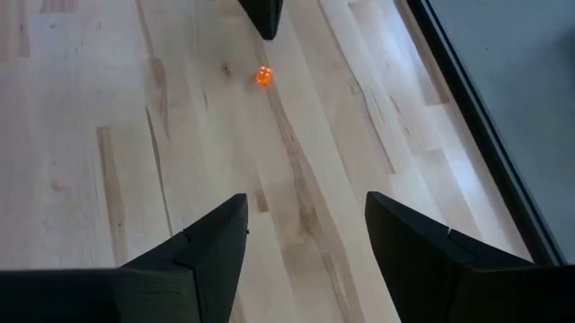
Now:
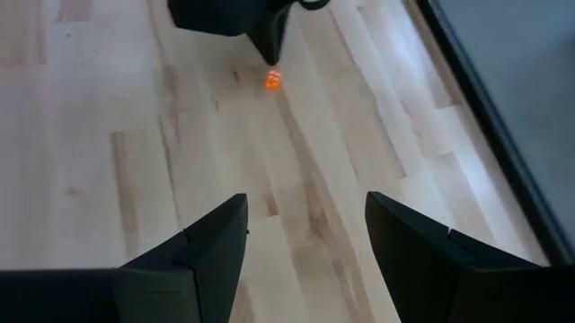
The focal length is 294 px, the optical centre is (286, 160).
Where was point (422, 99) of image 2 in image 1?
[412, 96]
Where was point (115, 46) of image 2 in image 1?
[102, 38]
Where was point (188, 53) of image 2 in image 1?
[177, 47]
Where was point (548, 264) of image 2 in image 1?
[531, 259]
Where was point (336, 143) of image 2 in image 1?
[326, 139]
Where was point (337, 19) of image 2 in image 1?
[328, 16]
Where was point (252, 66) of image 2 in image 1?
[242, 61]
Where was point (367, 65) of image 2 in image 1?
[357, 62]
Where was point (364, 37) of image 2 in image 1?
[355, 34]
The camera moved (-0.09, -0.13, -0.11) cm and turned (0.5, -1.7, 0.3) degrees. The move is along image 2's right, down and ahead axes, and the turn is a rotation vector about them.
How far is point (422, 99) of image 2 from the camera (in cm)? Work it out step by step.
Match in image 1: (412, 96)
Lens distortion: small
Without the rotation = (412, 96) rotated by (-0.5, 1.7, -0.3) degrees = (422, 97)
Parallax in y = 97 - 99 = -2 px, too small to triangulate
Estimated depth ~ 35.6 cm
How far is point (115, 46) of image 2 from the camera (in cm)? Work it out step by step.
Match in image 1: (102, 38)
Lens distortion: small
Without the rotation = (102, 38) rotated by (-0.5, 1.7, -0.3) degrees = (114, 44)
Parallax in y = 44 - 46 = -2 px, too small to triangulate
Estimated depth ~ 29.4 cm
